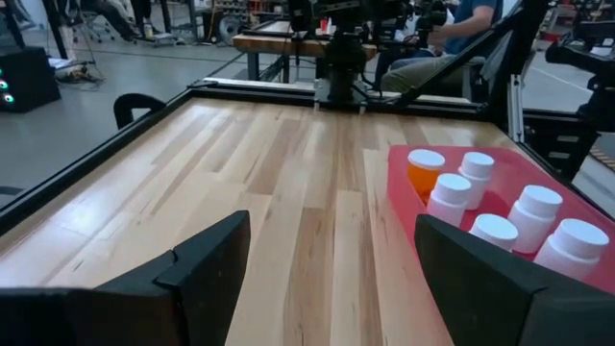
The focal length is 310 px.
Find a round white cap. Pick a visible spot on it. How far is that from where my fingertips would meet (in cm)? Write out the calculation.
Where the fingertips would meet: at (338, 230), depth ≈ 11.0 cm
Round white cap: at (426, 159), depth ≈ 39.9 cm
Forward = object depth - fingertip depth = 39.9 - 11.0 = 28.9 cm
Right of the fingertips ≈ 13.9 cm
Down from the fingertips ≈ -4.1 cm
Total distance = sqrt(forward^2 + right^2 + down^2) = sqrt(28.9^2 + 13.9^2 + (-4.1)^2) = 32.3 cm
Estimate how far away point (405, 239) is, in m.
0.365
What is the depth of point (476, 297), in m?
0.075
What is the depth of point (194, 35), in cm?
436.9
